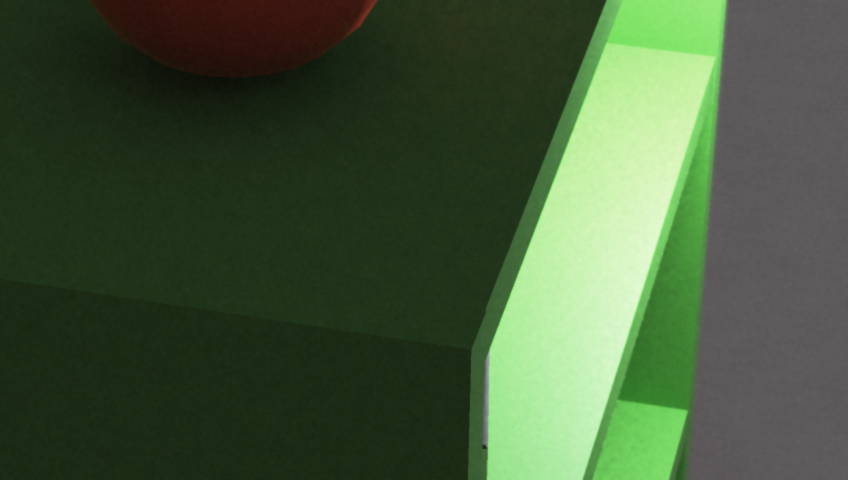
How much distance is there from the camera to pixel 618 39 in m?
1.012

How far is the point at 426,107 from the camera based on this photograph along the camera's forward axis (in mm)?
675

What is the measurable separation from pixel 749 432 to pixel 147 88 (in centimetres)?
207.8

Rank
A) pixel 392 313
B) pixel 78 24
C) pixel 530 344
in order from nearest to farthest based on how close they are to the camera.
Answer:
pixel 392 313 < pixel 78 24 < pixel 530 344

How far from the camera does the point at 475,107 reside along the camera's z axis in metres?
0.676

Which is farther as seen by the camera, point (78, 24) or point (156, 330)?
point (78, 24)

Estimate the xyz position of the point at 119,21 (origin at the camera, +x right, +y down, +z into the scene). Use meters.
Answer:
(-0.070, -0.050, 0.662)

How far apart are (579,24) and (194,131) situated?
0.345ft

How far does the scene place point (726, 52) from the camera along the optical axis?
3315 mm

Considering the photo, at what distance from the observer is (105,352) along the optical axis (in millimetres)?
617

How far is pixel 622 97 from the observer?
98.3 centimetres

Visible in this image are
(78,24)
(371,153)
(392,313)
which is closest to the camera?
(392,313)

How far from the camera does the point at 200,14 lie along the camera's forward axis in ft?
2.123

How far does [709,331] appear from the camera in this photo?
112.23 inches

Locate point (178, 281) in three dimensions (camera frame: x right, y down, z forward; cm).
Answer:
(-5.2, 0.9, 61.3)

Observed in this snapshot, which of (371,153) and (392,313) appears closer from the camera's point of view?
(392,313)

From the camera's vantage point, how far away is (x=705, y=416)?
2734 millimetres

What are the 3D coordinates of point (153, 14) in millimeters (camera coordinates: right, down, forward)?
(-61, -51, 652)

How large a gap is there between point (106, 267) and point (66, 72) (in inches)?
3.35

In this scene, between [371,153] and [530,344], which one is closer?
[371,153]

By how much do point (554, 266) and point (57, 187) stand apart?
28.1 cm

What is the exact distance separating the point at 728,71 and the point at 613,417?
2223 mm

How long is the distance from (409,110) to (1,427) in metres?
0.121
